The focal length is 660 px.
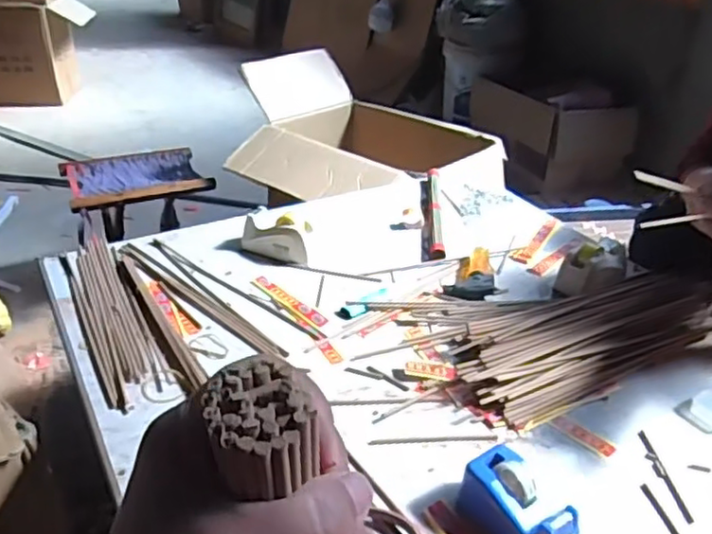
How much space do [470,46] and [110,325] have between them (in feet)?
6.431

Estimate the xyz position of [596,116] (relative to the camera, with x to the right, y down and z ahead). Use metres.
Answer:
(0.796, -0.496, 2.189)

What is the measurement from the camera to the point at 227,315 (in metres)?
0.830

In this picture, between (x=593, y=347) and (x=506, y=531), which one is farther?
(x=593, y=347)

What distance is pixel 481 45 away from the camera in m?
2.393

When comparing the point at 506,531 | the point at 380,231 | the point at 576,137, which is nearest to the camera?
the point at 506,531

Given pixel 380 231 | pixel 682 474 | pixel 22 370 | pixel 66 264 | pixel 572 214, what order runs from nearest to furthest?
1. pixel 682 474
2. pixel 66 264
3. pixel 380 231
4. pixel 22 370
5. pixel 572 214

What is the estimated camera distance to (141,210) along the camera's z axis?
186.7 cm

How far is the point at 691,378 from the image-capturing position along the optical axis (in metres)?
0.769

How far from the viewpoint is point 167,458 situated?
0.198m

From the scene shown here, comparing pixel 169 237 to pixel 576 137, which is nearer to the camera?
pixel 169 237

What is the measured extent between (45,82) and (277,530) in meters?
2.848

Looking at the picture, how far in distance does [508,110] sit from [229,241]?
147.5 centimetres

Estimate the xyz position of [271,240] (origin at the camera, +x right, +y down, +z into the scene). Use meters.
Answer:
(-0.122, -0.039, 0.942)

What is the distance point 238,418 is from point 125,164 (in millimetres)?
1522

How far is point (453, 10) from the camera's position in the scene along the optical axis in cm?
243.4

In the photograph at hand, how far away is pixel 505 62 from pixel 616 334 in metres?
1.902

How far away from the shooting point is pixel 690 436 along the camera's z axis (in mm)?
693

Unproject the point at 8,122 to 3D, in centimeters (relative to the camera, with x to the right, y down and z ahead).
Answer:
(-132.5, -55.0, 245.9)

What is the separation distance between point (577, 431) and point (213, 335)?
1.397 feet

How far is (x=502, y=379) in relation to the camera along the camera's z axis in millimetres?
705

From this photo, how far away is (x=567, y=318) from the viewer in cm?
78.1

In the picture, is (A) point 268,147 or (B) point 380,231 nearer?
(B) point 380,231
